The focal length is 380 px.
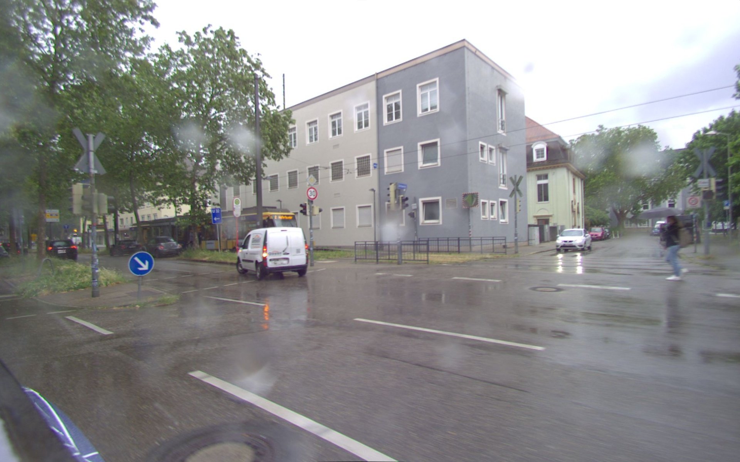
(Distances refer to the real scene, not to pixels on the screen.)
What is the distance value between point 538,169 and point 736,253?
112 ft

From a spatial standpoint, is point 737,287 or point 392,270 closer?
point 737,287

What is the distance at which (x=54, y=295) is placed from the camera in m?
12.1

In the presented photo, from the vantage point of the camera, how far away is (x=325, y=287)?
10866 mm

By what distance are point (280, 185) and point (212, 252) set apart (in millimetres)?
14286

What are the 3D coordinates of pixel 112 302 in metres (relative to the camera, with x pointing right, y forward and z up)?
(-6.41, 9.81, -1.80)

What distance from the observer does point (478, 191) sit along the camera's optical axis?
2520cm

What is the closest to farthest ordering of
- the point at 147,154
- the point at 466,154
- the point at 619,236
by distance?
the point at 466,154 → the point at 147,154 → the point at 619,236

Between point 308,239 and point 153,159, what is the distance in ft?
84.1

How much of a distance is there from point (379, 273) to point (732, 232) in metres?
60.3

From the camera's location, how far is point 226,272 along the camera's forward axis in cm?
2208

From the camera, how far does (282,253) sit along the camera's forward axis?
12.8 metres

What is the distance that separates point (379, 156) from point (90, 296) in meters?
21.5

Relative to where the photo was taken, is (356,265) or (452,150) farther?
(452,150)

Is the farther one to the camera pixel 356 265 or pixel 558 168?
pixel 558 168

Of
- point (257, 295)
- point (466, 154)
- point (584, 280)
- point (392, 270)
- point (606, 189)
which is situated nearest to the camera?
point (584, 280)

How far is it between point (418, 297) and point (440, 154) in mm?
9599

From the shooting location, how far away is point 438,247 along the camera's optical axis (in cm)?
2575

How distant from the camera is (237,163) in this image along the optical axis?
2684 cm

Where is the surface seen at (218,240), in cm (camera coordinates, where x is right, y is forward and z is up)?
(-1120, 2949, -83)

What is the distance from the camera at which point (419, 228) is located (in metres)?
26.8

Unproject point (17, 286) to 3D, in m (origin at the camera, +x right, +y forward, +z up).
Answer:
(-12.48, 13.83, -1.98)

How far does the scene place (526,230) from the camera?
3184cm
